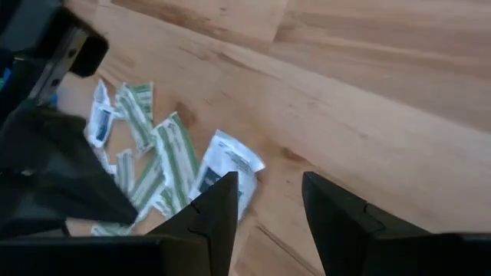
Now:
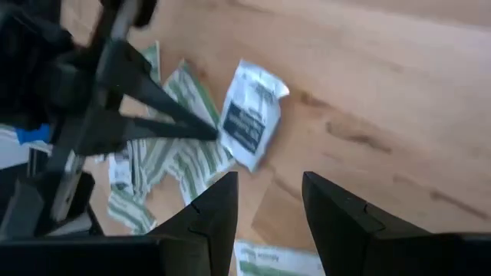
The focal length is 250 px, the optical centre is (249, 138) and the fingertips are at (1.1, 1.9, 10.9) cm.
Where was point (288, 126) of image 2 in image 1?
[271, 177]
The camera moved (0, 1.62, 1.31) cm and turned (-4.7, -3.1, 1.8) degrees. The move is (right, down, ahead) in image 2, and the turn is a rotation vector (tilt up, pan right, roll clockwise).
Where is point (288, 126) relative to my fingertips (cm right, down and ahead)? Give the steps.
In image 1: (271, 177)
Lens distortion: small
Without the rotation = (271, 177) rotated by (4.7, 3.1, -1.8) degrees = (285, 155)
Shift in y = 155 - 126 = 29 px
Pixels from centre = 155 - 138 = 17 px
Depth = (focal length * move down - pixels from centre * move ahead) / shift = (250 * 1.62 - 17 * 1.31) / 29 = (405 - 22.27) / 29 = 382.73 / 29 = 13.2 cm
Right of the camera = (x - centre x) * depth / focal length = (288 - 249) * 13.2 / 250 = 2.1 cm
Down from the camera = (y - centre y) * depth / focal length = (126 - 138) * 13.2 / 250 = -0.6 cm
From the fingertips = (right, down, depth) - fingertips = (2.1, -0.6, 13.2) - (1.1, 1.9, 10.9) = (1.0, -2.5, 2.3) cm
Would the fingertips close on that exact spot? no
